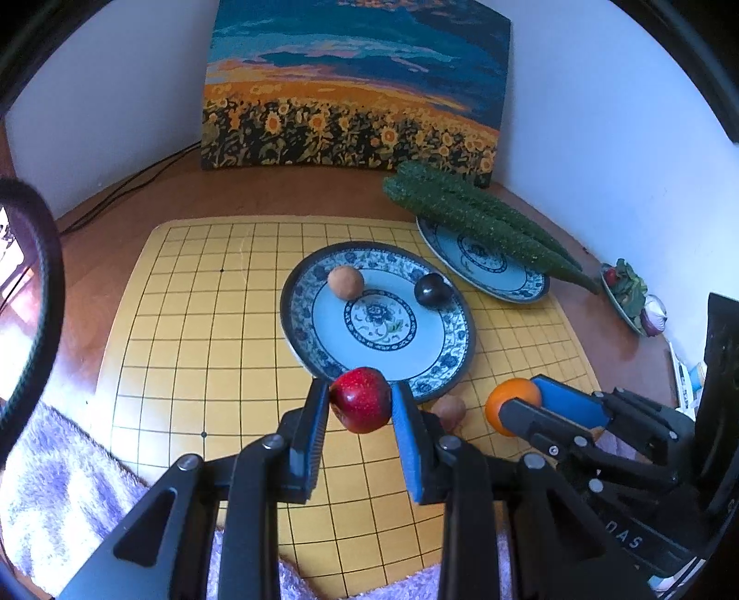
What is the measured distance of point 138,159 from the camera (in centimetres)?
28.8

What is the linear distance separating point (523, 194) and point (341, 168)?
393mm

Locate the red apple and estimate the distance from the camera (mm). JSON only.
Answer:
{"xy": [361, 399], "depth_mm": 116}

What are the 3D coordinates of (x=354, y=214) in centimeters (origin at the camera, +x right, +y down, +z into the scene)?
(-0.3, -11.3, 30.4)

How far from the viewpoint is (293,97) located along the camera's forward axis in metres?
0.295

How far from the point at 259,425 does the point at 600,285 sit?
556mm

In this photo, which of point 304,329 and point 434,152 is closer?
point 304,329

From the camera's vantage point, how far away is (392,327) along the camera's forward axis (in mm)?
211

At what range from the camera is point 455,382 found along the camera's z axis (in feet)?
0.585

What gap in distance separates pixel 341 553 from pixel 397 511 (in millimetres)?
42

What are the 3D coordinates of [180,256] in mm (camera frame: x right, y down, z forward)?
(-160, -53, 217)

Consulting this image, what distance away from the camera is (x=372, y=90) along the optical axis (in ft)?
1.030

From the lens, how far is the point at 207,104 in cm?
26.3

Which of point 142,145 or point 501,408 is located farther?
point 142,145

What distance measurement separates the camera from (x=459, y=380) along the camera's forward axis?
18.0 cm

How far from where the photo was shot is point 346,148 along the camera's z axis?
361 millimetres

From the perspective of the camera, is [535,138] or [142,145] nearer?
[142,145]

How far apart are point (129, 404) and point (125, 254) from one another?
0.163 metres
